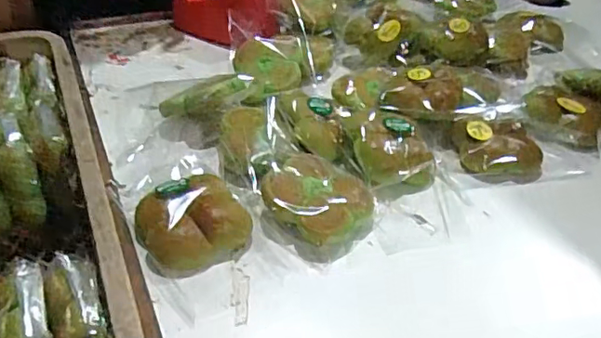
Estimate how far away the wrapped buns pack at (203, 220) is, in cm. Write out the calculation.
Endpoints: (139, 244), (241, 203)
Actual span ≈ 11.8 cm
Span in pixels = sqrt((241 - 139)^2 + (244 - 203)^2) = 110 px
Focal length ≈ 550 px
Distance from the camera = focal length * actual span / span in pixels = 550 * 11.8 / 110 = 59.0 cm
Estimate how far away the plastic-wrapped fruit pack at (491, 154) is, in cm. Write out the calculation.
Endpoints: (455, 149), (541, 149)
Actual span ≈ 11.3 cm
Span in pixels = 541 - 455 = 86 px
Distance from the camera = focal length * actual span / span in pixels = 550 * 11.3 / 86 = 72.3 cm
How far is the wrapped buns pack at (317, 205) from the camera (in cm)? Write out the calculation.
Endpoints: (266, 173), (366, 227)
Actual span ≈ 12.9 cm
Span in pixels = sqrt((366 - 266)^2 + (227 - 173)^2) = 114 px
Distance from the camera = focal length * actual span / span in pixels = 550 * 12.9 / 114 = 62.2 cm
